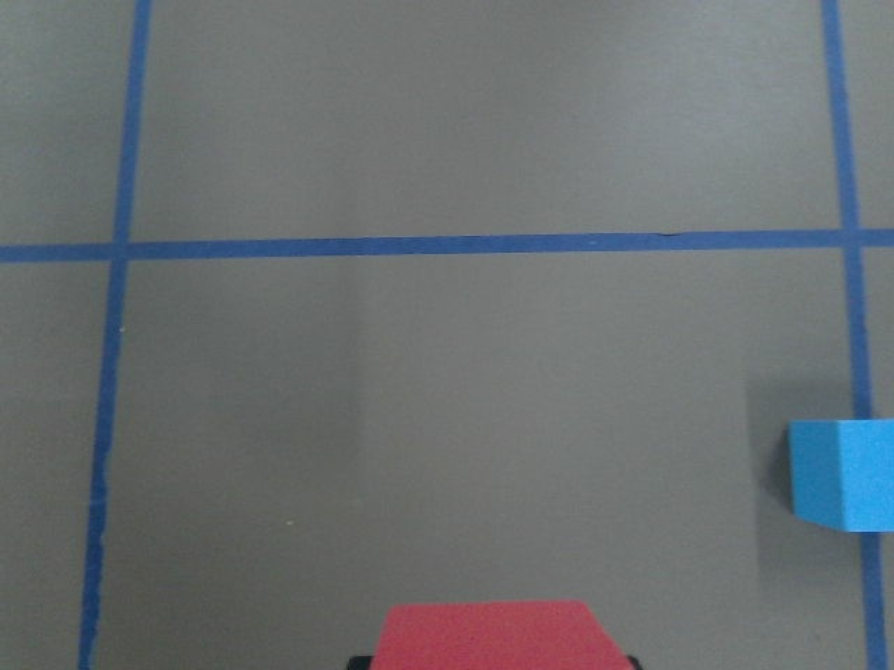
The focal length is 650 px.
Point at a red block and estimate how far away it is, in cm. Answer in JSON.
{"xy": [551, 634], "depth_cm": 15.4}
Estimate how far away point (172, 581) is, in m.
0.340
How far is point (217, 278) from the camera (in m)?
0.356
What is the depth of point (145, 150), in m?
0.366
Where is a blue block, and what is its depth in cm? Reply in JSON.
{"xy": [843, 459], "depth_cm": 30.4}
